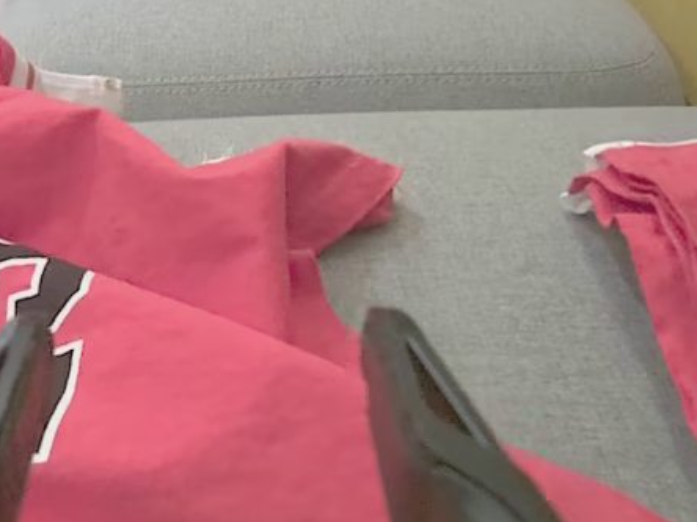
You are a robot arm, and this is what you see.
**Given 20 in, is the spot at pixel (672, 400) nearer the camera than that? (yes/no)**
Yes

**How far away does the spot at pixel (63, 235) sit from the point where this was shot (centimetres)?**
About 25.1 cm

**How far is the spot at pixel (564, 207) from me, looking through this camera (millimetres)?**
About 327 mm

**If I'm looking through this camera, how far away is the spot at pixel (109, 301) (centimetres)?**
About 21.6 cm

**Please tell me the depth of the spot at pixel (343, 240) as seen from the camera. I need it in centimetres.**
About 29.5 cm

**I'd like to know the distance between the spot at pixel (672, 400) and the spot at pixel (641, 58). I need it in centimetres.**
About 42.0 cm

